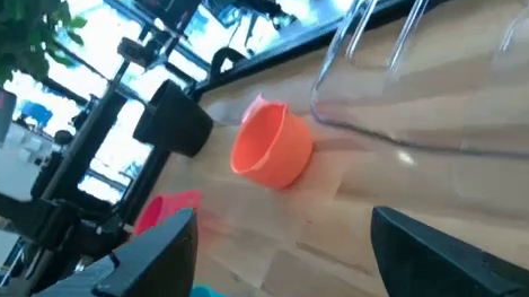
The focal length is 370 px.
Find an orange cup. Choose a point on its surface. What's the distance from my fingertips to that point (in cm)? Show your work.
Where the fingertips would meet: pixel (288, 221), depth ≈ 10.9 cm
Orange cup: pixel (267, 157), depth ≈ 31.8 cm
Ahead = object depth - fingertip depth = 31.8 - 10.9 = 20.9 cm
Right of the fingertips ≈ 0.2 cm
Down from the fingertips ≈ -2.0 cm
Total distance = sqrt(ahead^2 + right^2 + down^2) = sqrt(20.9^2 + 0.2^2 + (-2.0)^2) = 21.0 cm
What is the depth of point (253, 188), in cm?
41.0
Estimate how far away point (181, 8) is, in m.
2.444
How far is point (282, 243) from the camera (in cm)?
32.2
